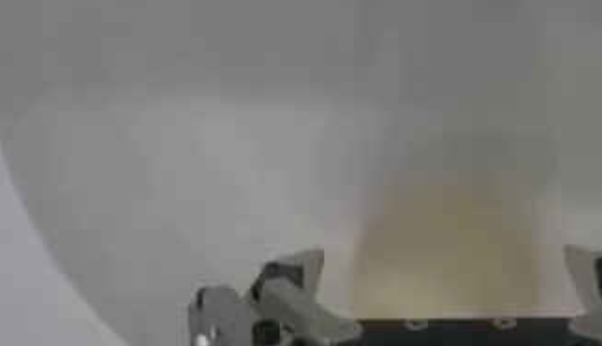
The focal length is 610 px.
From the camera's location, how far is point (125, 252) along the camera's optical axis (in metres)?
0.257

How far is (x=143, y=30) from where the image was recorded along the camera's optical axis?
9.53 inches

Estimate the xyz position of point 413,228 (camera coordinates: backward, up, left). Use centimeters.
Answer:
(-25.1, -2.3, -4.7)

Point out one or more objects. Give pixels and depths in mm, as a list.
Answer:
- bun [451,248]: 251 mm

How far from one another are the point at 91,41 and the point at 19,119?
0.136 ft

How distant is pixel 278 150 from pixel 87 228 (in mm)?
79

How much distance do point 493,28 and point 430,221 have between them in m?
0.084

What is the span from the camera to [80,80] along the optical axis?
0.248m

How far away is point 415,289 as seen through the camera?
0.251m

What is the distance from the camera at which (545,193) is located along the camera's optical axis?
24.8 cm

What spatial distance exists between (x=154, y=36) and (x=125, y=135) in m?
0.040

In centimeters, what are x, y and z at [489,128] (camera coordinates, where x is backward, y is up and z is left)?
(-24.6, 1.8, -7.9)

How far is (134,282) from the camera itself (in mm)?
257

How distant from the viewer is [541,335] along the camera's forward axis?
151mm

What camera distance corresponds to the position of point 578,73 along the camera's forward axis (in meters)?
0.237
